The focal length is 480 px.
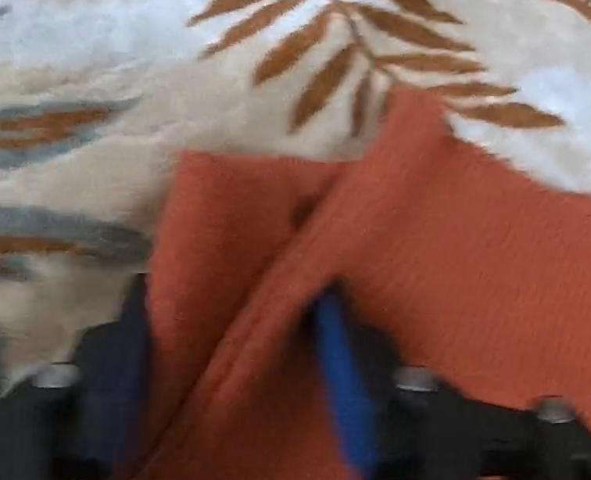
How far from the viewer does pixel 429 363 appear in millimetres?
119

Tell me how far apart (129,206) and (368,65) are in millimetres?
89

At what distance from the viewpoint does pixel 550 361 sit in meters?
0.126

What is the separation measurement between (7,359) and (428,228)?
0.385ft

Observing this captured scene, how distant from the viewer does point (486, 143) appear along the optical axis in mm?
158

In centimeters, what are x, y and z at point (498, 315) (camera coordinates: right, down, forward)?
(5.7, 2.2, 12.6)

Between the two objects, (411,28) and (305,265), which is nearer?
(305,265)

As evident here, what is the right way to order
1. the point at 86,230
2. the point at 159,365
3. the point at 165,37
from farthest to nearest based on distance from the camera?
the point at 165,37
the point at 86,230
the point at 159,365

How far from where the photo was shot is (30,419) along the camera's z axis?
6.4 centimetres

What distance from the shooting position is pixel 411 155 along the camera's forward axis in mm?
122

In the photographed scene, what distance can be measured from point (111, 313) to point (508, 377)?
10.9 cm

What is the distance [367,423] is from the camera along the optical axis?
2.97 inches

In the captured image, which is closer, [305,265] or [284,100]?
[305,265]

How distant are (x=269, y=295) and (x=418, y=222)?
0.151ft

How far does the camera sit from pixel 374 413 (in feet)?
0.250

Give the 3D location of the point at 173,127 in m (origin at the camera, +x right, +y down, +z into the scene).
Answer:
(-0.034, -0.032, 0.131)

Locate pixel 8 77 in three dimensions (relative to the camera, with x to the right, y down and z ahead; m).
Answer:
(-0.092, -0.050, 0.128)

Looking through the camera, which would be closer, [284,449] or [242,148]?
[284,449]

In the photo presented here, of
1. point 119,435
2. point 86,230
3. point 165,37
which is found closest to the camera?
point 119,435

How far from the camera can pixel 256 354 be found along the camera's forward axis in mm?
101

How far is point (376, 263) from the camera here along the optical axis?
0.390 ft

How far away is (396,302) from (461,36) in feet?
0.369

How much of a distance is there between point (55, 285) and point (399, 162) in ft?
0.313
